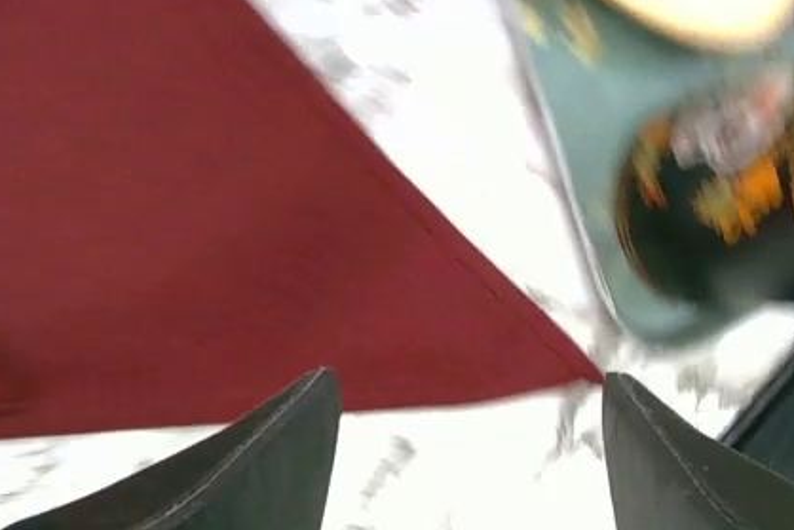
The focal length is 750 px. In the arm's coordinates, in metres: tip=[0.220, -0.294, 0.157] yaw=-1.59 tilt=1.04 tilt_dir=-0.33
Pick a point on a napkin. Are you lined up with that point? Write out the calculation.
Napkin: pixel (147, 227)
Going straight down, the gripper lands at: (304, 378)
Offset right in the image ≈ -0.056 m
Offset up in the image ≈ 0.052 m
Image right, in the arm's axes = (cos(yaw), sin(yaw)) = (cos(-1.59), sin(-1.59)) = (-0.019, -1.000)
Image up, in the arm's axes = (-sin(yaw), cos(yaw)) = (1.000, -0.019)
Move = offset right × image right + offset up × image up = -0.056 × (-0.019, -1.000) + 0.052 × (1.000, -0.019) = (0.053, 0.055) m
Target = tip + move = (0.220, -0.294) + (0.053, 0.055) = (0.273, -0.239) m
Distance to move = √(0.053² + 0.055²) = 0.076 m
Lined up (within 0.02 m)? 0.076 ≥ 0.02, so no
